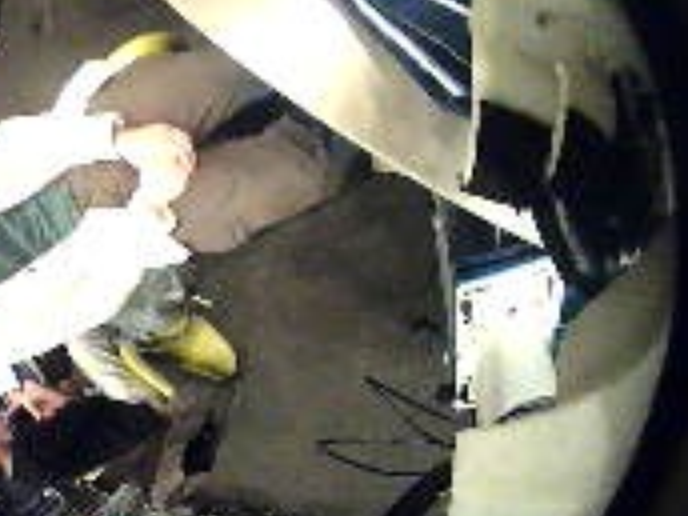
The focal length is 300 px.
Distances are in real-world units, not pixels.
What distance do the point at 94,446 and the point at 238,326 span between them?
83.8 centimetres

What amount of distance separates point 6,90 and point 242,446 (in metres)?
2.927

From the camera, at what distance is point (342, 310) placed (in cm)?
130.6

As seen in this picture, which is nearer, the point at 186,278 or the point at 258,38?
the point at 258,38

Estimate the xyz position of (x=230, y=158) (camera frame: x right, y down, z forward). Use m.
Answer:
(-0.175, -0.168, 0.469)

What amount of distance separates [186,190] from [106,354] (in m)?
0.903

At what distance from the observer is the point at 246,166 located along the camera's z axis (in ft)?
1.516

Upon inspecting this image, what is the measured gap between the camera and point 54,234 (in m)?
0.385

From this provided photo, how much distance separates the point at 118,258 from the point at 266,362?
1153 millimetres

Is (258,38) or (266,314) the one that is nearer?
(258,38)

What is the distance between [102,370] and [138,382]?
0.505 ft

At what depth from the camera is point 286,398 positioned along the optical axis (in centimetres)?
159.4

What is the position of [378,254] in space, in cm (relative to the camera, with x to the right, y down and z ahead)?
(12.1, -1.3, 118.6)

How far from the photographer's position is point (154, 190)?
1.411 ft

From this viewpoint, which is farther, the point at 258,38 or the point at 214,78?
the point at 214,78

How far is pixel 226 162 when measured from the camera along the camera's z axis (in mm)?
466

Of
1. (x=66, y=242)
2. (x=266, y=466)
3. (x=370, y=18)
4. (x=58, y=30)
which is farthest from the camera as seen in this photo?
(x=266, y=466)

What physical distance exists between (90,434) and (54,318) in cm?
69.9

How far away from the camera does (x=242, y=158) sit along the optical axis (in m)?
0.465

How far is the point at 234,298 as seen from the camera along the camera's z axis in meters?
1.334

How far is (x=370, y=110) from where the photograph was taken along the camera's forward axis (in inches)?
8.85

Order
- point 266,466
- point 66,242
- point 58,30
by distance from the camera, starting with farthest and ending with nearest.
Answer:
1. point 266,466
2. point 58,30
3. point 66,242

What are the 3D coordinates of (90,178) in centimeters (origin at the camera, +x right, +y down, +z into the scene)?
(-44.0, -15.4, 39.8)
